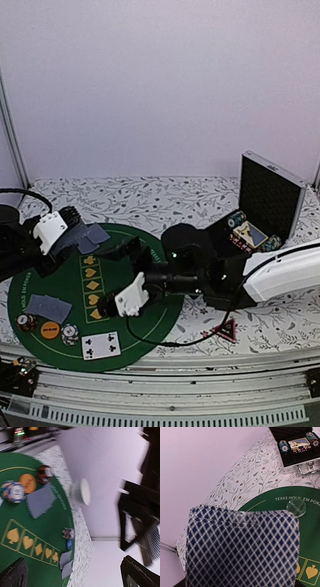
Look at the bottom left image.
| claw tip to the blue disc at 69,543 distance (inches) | 12.4 |
